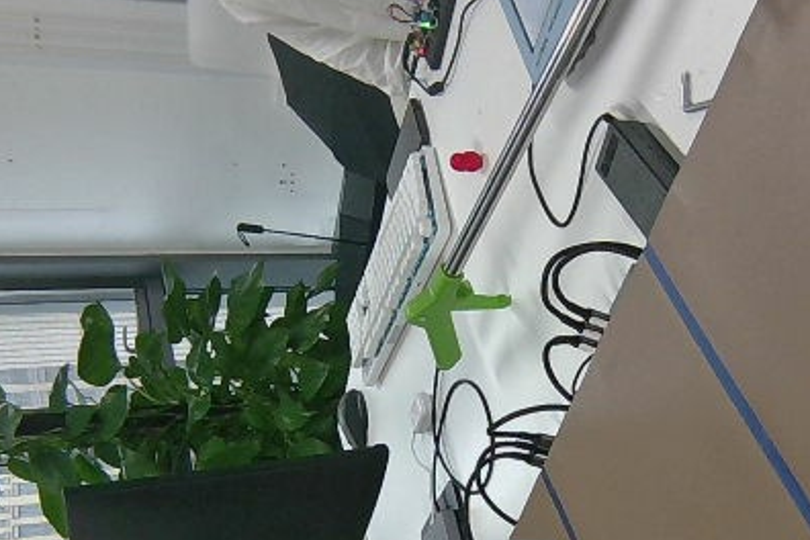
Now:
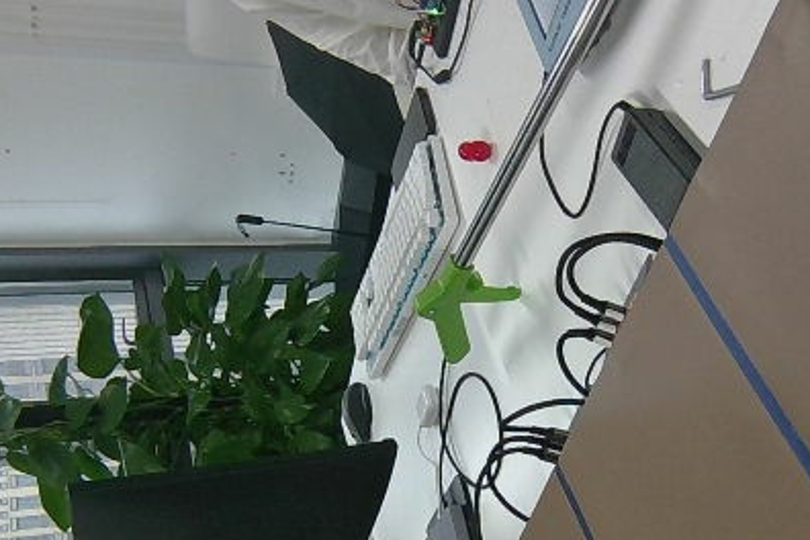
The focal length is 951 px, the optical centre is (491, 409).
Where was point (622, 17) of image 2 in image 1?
[606, 32]
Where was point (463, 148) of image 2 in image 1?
[454, 158]
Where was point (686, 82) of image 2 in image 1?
[666, 95]
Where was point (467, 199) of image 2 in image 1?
[458, 208]
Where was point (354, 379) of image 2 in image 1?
[351, 386]
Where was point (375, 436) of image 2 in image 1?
[369, 442]
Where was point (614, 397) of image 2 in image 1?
[598, 403]
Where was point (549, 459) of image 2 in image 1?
[536, 463]
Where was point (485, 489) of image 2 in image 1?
[476, 494]
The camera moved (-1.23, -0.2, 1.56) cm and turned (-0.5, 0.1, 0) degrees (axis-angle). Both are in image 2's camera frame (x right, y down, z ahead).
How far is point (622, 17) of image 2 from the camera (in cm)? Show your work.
In image 1: (606, 32)
Lens distortion: small
Without the rotation = (606, 32) rotated by (0.5, -0.1, 0) degrees = (605, 22)
Shift in x = 605 - 622 = -17 px
Pixels from centre = 605 - 491 = 114 px
Depth = (focal length * move right - pixels from centre * move ahead) / shift = (951 * (-1.23) - 114 * 1.56) / (-17) = (-1169.73 - 177.84) / (-17) = -1347.57 / (-17) = 79.3 cm
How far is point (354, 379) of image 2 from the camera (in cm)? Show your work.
In image 1: (351, 386)
Lens distortion: small
Without the rotation = (351, 386) rotated by (0.5, -0.1, 0) degrees = (349, 378)
Shift in x = 349 - 354 = -5 px, too small to triangulate
Depth by eye ≈ 160.9 cm
